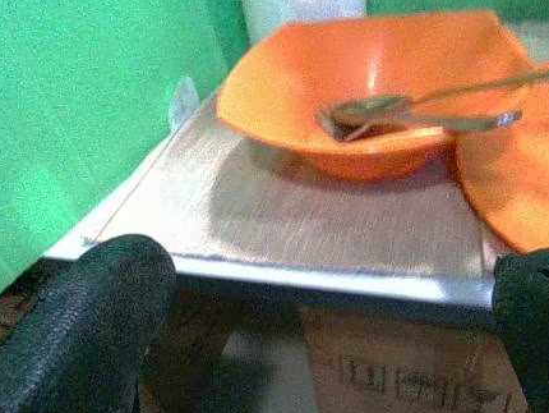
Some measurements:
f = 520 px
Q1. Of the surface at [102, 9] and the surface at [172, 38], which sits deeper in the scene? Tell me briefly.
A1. The more distant is the surface at [172, 38].

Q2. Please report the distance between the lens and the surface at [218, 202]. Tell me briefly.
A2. The surface at [218, 202] sits about 33.5cm away.

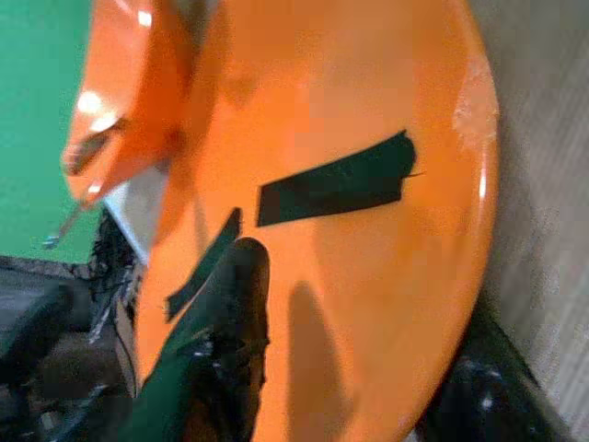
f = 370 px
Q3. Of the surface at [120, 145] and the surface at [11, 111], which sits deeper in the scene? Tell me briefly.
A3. The more distant is the surface at [11, 111].

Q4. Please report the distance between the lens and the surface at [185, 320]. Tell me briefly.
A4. The surface at [185, 320] sits about 6.9cm away.

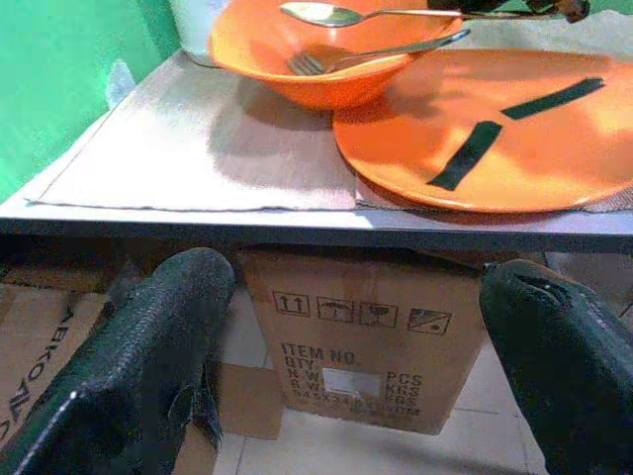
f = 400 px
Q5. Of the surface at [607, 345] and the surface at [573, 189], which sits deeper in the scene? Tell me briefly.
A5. The more distant is the surface at [573, 189].

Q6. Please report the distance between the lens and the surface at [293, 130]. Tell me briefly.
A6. The surface at [293, 130] sits about 32.8cm away.

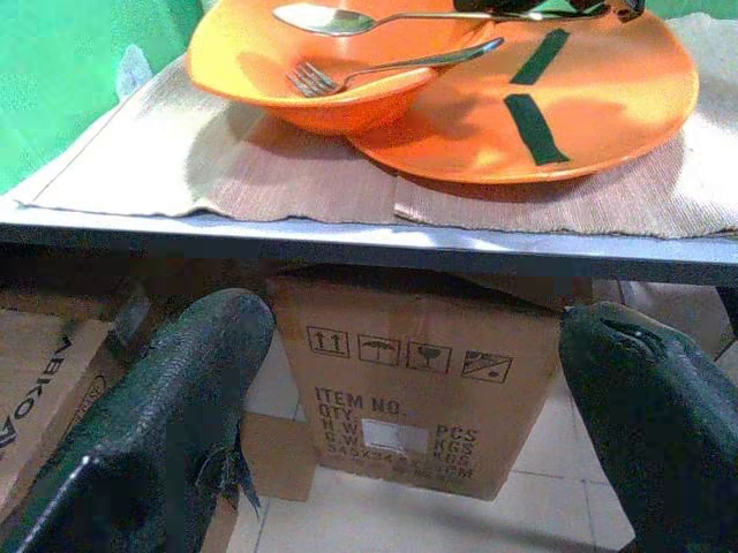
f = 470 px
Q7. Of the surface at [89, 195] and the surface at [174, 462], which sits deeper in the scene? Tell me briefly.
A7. The more distant is the surface at [89, 195].

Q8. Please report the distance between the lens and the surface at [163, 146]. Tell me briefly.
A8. The surface at [163, 146] sits about 31.7cm away.

